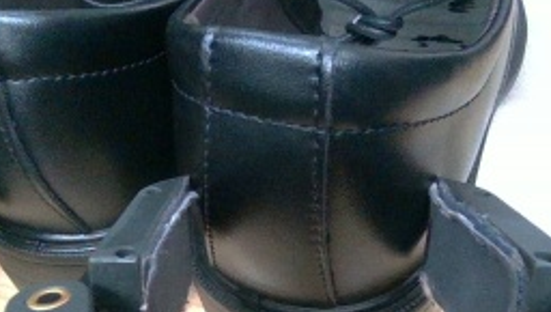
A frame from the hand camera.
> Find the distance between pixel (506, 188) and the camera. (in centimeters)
Roughly 19.2 cm.
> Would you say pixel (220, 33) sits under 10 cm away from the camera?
Yes.
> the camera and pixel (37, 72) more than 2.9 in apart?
Yes.
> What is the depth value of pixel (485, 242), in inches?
Roughly 2.9 in.
